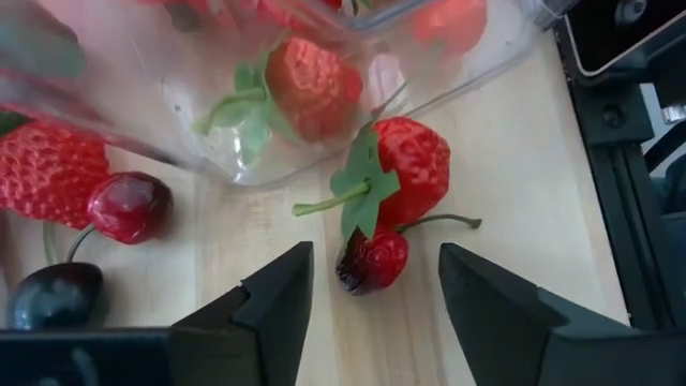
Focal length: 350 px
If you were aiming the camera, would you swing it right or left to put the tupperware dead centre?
Left
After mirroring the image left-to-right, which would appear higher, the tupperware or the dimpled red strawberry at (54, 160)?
The tupperware
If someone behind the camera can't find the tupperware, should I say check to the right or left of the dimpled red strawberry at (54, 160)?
Right
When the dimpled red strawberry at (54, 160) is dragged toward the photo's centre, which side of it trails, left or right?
Left
